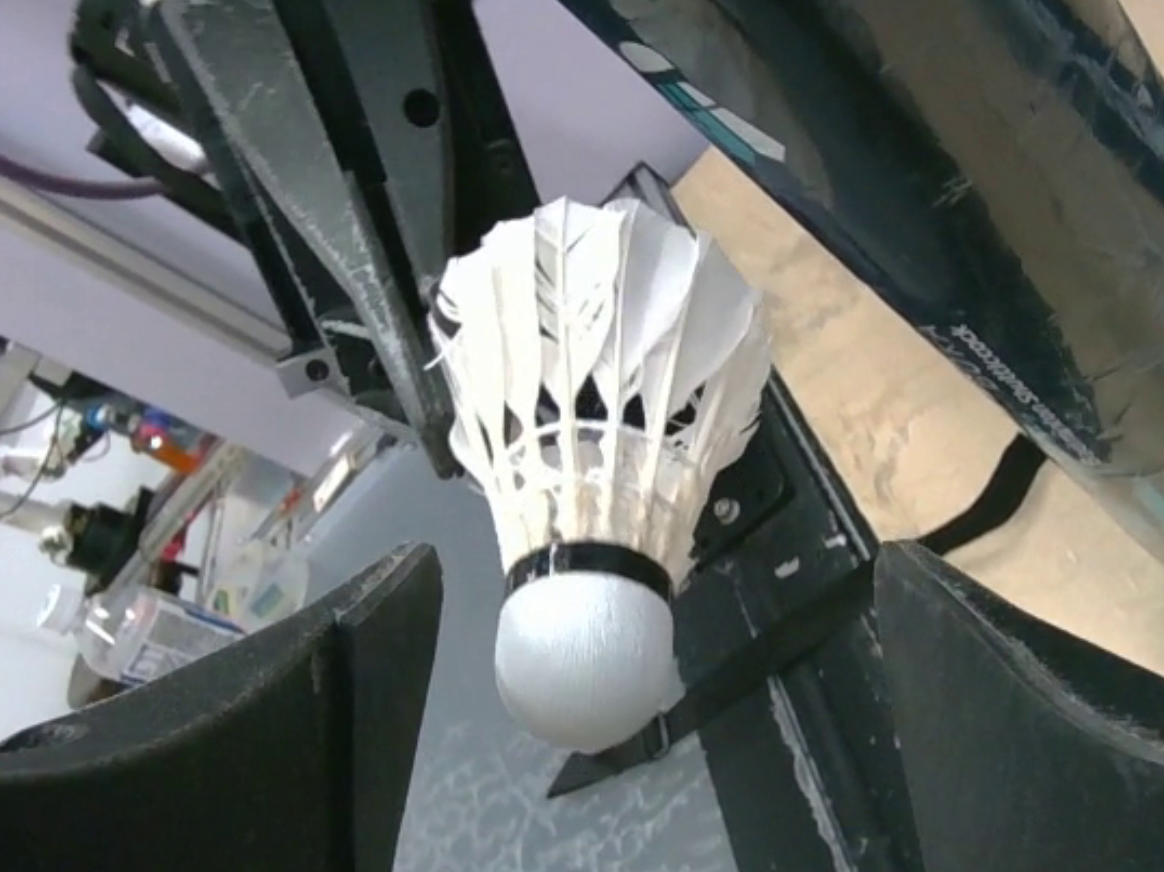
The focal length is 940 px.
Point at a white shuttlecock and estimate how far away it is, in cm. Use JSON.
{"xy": [600, 336], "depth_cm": 15.1}
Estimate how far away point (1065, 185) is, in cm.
15.7
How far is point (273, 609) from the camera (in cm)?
83.1
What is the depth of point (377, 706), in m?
0.116
